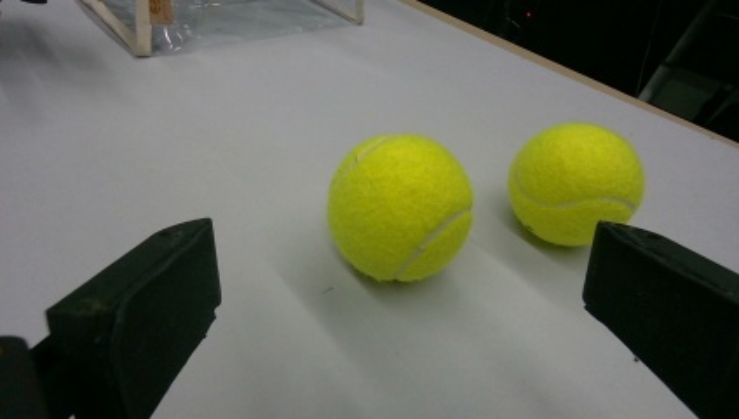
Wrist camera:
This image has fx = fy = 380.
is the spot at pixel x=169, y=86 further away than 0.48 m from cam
Nope.
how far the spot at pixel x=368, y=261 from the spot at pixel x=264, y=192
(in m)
0.093
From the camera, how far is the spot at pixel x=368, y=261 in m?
0.157
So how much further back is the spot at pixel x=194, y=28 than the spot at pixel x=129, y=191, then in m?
0.168
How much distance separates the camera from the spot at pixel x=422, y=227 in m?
0.144
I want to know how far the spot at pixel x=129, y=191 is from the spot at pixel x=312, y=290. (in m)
0.118
